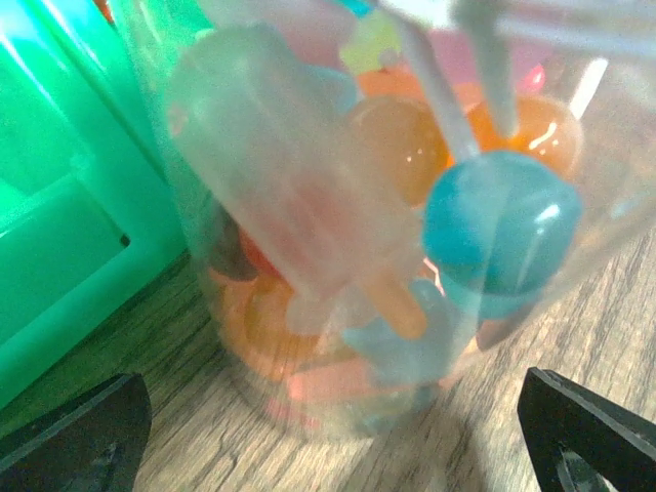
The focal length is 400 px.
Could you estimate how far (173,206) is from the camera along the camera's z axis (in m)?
0.10

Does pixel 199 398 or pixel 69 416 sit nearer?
pixel 69 416

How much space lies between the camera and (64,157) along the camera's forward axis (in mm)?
88

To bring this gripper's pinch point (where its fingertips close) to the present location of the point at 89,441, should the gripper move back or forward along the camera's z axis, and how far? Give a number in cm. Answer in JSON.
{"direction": "back", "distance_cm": 2.2}

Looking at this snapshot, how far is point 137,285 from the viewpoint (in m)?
0.09

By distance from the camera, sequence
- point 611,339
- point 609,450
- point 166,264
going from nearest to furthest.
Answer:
point 609,450 < point 166,264 < point 611,339

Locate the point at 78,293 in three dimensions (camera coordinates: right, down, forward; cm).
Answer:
(-5.3, 0.9, 8.3)

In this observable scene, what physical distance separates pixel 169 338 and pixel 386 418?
0.212ft

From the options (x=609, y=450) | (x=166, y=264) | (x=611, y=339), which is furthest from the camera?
(x=611, y=339)

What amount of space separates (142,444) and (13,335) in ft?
0.12

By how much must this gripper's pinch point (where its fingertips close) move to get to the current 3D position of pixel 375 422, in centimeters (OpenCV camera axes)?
(1.1, 1.1, 1.1)

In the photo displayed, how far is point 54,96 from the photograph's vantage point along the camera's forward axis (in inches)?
3.11

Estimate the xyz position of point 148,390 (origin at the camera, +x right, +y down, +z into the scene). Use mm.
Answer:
(-49, 37, 105)

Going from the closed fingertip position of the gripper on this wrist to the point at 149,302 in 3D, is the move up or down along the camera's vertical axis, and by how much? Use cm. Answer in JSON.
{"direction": "up", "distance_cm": 1.9}

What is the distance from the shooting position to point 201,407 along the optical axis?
0.341ft

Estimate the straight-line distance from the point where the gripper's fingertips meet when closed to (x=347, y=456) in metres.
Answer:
0.02

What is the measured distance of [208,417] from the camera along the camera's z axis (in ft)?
0.34

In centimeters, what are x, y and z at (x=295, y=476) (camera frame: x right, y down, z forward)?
(-0.9, 5.5, 9.7)

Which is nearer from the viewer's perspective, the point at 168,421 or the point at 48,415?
the point at 48,415

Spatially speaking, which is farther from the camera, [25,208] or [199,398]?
[199,398]

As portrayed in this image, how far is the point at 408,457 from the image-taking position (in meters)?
0.10

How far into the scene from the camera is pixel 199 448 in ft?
0.32

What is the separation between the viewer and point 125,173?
8.8 centimetres

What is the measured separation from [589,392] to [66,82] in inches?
4.74

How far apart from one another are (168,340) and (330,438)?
0.05 metres

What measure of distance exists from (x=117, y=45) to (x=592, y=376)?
0.508ft
